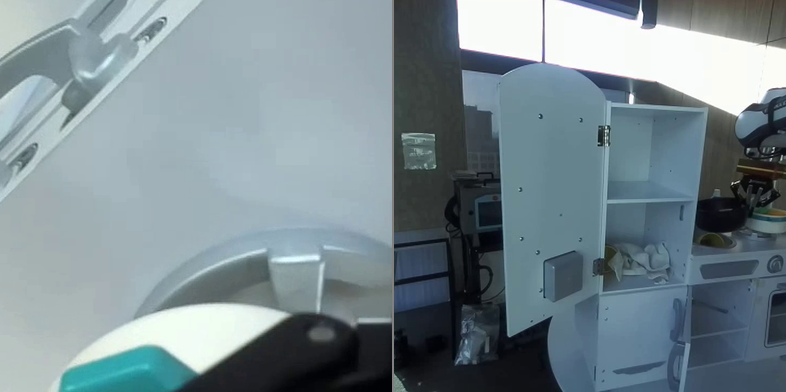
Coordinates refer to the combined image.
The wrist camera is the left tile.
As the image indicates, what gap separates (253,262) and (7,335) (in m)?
0.095

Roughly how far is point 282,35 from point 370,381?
134mm

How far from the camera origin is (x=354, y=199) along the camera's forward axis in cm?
25.2

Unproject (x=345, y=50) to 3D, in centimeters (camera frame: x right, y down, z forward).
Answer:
(4.5, -4.4, 22.6)

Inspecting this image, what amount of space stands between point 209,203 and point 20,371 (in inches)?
3.95

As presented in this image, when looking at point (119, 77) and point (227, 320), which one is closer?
point (227, 320)

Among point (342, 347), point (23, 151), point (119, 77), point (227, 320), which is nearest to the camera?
point (342, 347)

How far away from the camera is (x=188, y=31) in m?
0.226

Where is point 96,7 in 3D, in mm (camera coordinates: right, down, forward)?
(-70, -137, 569)

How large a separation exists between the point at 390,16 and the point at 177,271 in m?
0.113

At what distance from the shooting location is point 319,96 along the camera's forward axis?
234 millimetres

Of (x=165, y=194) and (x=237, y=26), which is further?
(x=165, y=194)

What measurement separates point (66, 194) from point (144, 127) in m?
0.036

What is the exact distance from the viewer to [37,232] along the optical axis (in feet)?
0.868

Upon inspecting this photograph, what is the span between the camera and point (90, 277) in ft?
0.895

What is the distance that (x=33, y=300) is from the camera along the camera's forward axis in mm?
279

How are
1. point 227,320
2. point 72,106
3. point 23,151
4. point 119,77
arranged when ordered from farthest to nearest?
1. point 23,151
2. point 72,106
3. point 119,77
4. point 227,320

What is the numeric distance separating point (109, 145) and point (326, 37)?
0.076 metres

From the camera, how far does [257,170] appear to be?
248mm

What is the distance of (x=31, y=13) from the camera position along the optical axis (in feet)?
2.282

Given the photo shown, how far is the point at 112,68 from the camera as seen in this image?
0.265 metres

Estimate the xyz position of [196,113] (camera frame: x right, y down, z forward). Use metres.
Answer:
(0.001, -0.026, 0.239)
